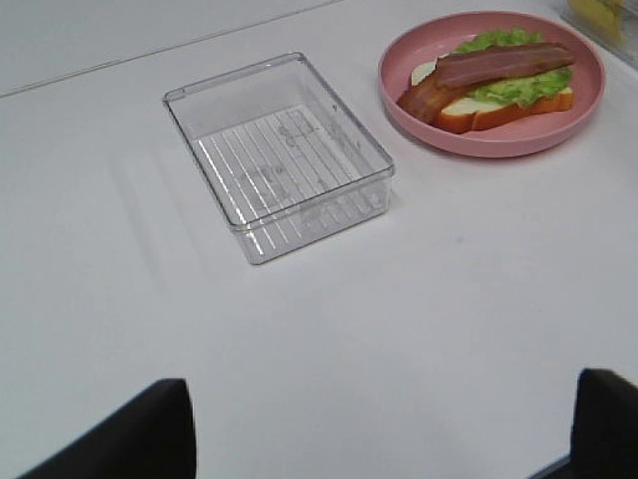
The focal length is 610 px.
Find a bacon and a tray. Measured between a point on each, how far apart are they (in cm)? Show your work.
Bacon: pixel (529, 59), depth ≈ 56.8 cm
Tray: pixel (295, 171), depth ≈ 53.8 cm
Difference in the image plane ≈ 23.7 cm
Depth difference = 56.8 - 53.8 = 3.0 cm
Straight-line distance = √(difference in the image plane² + depth difference²) = √(23.7² + 3.0²) = 23.9 cm
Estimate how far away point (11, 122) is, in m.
0.600
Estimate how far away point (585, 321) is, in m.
0.425
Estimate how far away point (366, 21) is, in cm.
70.1
